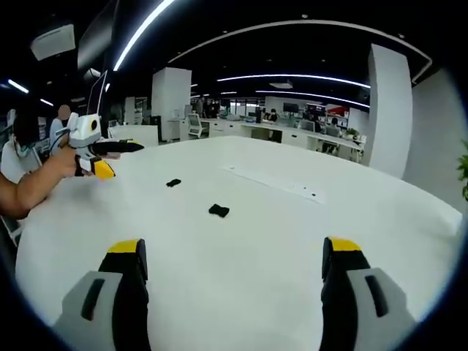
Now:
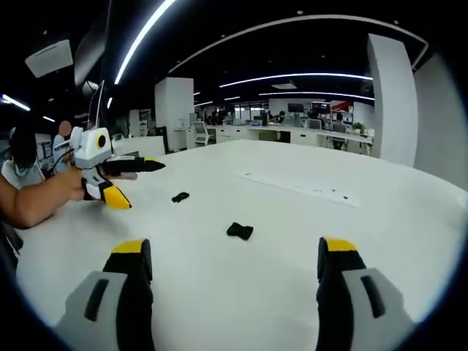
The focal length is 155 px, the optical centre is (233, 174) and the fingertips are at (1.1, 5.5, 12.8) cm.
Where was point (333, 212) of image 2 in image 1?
[302, 208]
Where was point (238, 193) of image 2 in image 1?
[222, 183]
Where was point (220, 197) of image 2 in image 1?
[207, 185]
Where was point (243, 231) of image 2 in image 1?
[221, 210]
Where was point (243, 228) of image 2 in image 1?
[221, 209]
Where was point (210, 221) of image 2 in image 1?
[197, 206]
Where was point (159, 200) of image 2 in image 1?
[152, 184]
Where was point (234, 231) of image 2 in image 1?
[214, 210]
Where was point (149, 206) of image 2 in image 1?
[143, 188]
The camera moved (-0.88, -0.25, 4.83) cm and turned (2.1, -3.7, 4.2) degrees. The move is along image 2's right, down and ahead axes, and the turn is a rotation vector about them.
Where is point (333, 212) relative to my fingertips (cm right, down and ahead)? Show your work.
In image 1: (302, 208)
Lens distortion: too large to triangulate
Depth by eye: about 19.8 cm
Right of the camera: about 15.5 cm
Down from the camera: about 5.8 cm
Offset = (right, down, depth) - fingertips = (15.5, 5.8, 19.8) - (1.1, 5.5, 12.8) = (14.4, 0.3, 7.0) cm
Between the fingers? no
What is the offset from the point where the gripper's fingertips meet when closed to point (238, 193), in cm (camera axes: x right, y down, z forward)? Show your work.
In image 1: (222, 183)
Lens distortion: small
Without the rotation = (222, 183) rotated by (-2.1, 3.7, -4.2) degrees = (233, 189)
Parallax in x = 233 - 238 = -5 px, too small to triangulate
Depth by eye: about 28.3 cm
Right of the camera = (x - centre x) * depth / focal length = (238 - 233) * 28.3 / 155 = 0.9 cm
Down from the camera = (y - centre y) * depth / focal length = (193 - 174) * 28.3 / 155 = 3.5 cm
Offset = (right, down, depth) - fingertips = (0.9, 3.5, 28.3) - (1.1, 5.5, 12.8) = (-0.2, -2.0, 15.5) cm
Between the fingers? no
